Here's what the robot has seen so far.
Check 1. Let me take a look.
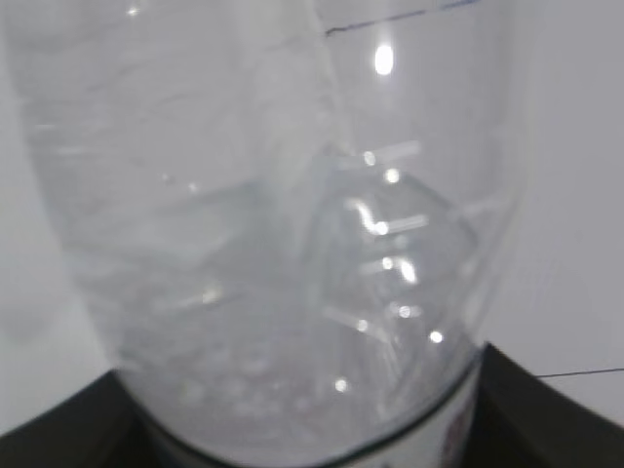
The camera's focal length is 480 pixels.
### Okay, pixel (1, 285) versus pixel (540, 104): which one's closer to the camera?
The nearer one is pixel (1, 285).

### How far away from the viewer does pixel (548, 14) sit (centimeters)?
It's 37.1cm away.

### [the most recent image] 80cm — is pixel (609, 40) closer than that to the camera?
Yes

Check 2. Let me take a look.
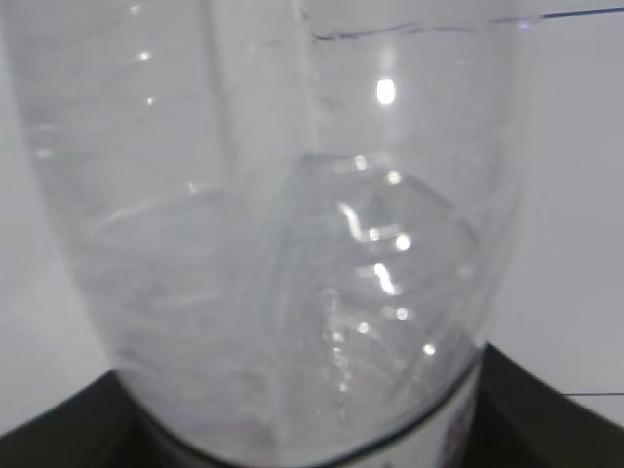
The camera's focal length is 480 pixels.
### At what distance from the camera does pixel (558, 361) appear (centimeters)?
Depth: 32.9cm.

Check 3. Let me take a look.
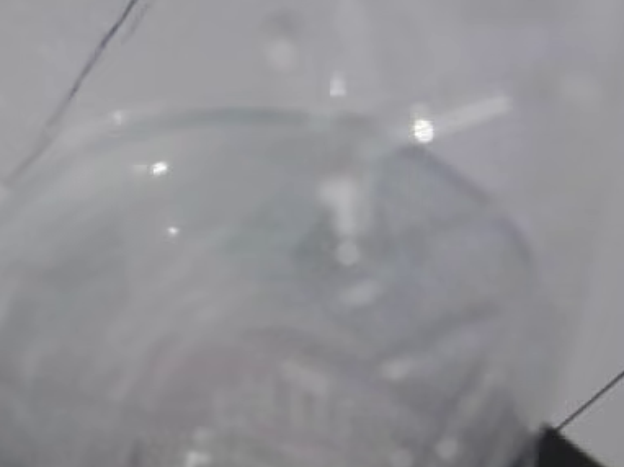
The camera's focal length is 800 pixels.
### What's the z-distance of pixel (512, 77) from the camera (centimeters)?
It's 47.5cm away.

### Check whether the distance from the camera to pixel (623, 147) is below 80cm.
Yes

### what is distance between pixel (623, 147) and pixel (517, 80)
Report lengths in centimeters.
The distance is about 7.5cm.

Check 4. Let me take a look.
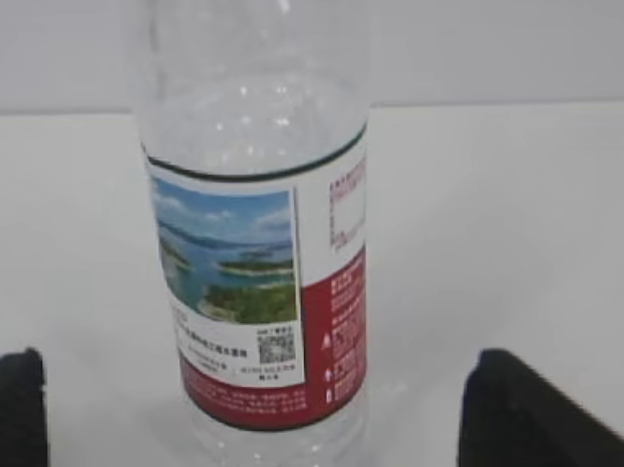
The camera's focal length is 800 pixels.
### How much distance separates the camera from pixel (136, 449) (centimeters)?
Roughly 28.6cm from the viewpoint.

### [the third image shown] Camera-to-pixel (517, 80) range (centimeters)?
47.6cm, roughly.

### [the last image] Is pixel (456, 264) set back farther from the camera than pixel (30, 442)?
Yes

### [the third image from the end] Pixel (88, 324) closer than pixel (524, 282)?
No

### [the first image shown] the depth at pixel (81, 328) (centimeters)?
It's about 37.5cm away.

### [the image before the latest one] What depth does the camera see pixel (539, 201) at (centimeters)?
Roughly 50.2cm.

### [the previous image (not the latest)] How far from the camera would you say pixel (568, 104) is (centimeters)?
I'd estimate 47.9cm.

